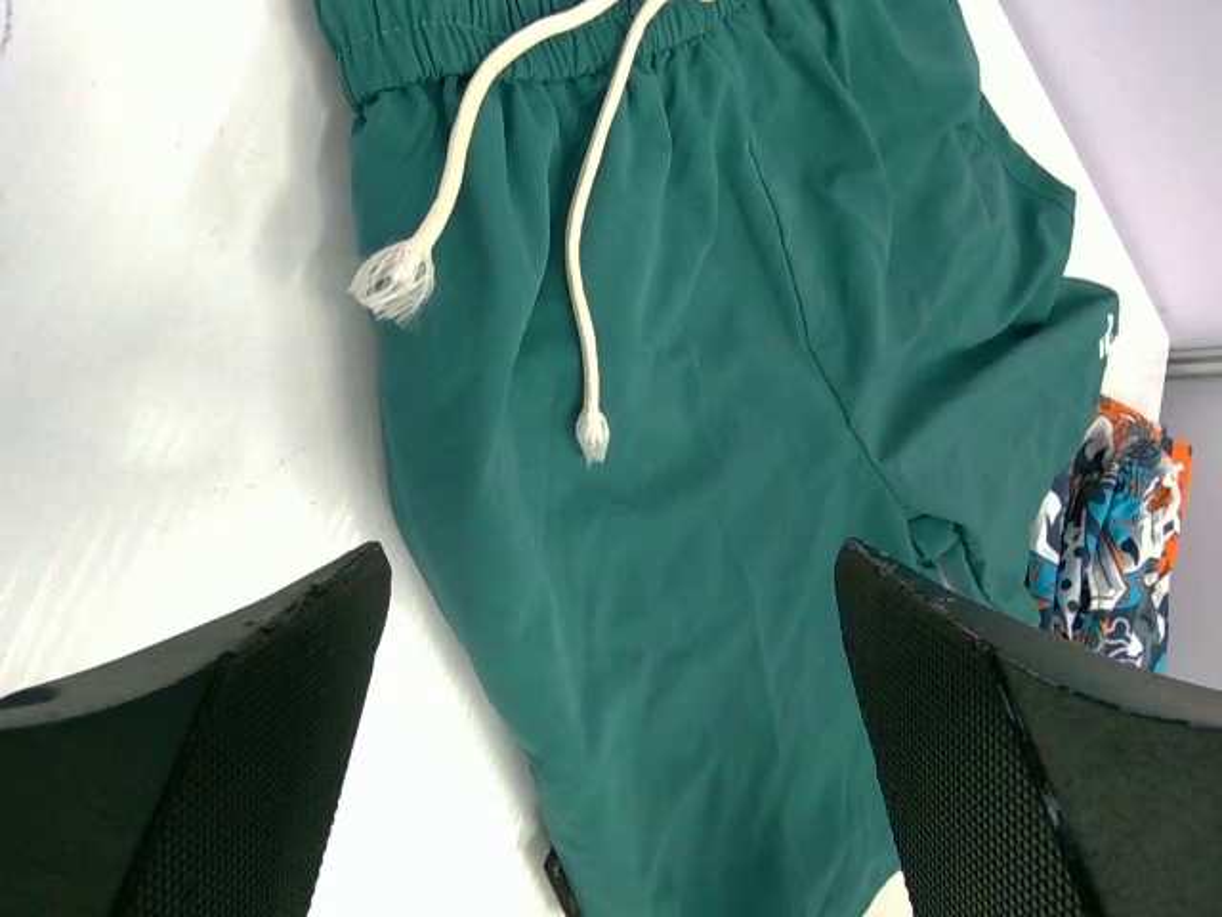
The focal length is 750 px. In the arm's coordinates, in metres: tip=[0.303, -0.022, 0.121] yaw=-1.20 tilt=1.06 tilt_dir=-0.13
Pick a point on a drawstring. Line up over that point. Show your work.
Drawstring: at (392, 285)
Where the gripper would land: (430, 513)
Offset right in the image ≈ -0.014 m
Offset up in the image ≈ 0.059 m
Image right, in the arm's axes = (cos(yaw), sin(yaw)) = (cos(-1.20), sin(-1.20)) = (0.362, -0.932)
Image up, in the arm's axes = (-sin(yaw), cos(yaw)) = (0.932, 0.362)
Move = offset right × image right + offset up × image up = -0.014 × (0.362, -0.932) + 0.059 × (0.932, 0.362) = (0.050, 0.034) m
Target = tip + move = (0.303, -0.022) + (0.050, 0.034) = (0.353, 0.012) m
Length of the move = √(0.050² + 0.034²) = 0.060 m
Lined up before moving (within 0.02 m)? 0.060 ≥ 0.02, so no
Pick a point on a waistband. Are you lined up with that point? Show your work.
Waistband: at (388, 42)
Where the gripper would land: (430, 513)
Offset right in the image ≈ -0.008 m
Offset up in the image ≈ 0.130 m
Image right, in the arm's axes = (cos(yaw), sin(yaw)) = (cos(-1.20), sin(-1.20)) = (0.362, -0.932)
Image up, in the arm's axes = (-sin(yaw), cos(yaw)) = (0.932, 0.362)
Move = offset right × image right + offset up × image up = -0.008 × (0.362, -0.932) + 0.130 × (0.932, 0.362) = (0.118, 0.055) m
Target = tip + move = (0.303, -0.022) + (0.118, 0.055) = (0.421, 0.033) m
Length of the move = √(0.118² + 0.055²) = 0.130 m
Lined up (within 0.02 m)? 0.130 ≥ 0.02, so no
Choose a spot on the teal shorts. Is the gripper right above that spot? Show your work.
Teal shorts: at (850, 342)
Where the gripper would land: (430, 513)
Offset right in the image ≈ 0.226 m
Offset up in the image ≈ 0.066 m
Image right, in the arm's axes = (cos(yaw), sin(yaw)) = (cos(-1.20), sin(-1.20)) = (0.362, -0.932)
Image up, in the arm's axes = (-sin(yaw), cos(yaw)) = (0.932, 0.362)
Move = offset right × image right + offset up × image up = 0.226 × (0.362, -0.932) + 0.066 × (0.932, 0.362) = (0.143, -0.187) m
Target = tip + move = (0.303, -0.022) + (0.143, -0.187) = (0.446, -0.209) m
Length of the move = √(0.143² + (-0.187)²) = 0.235 m
Lined up (within 0.02 m)? 0.235 ≥ 0.02, so no
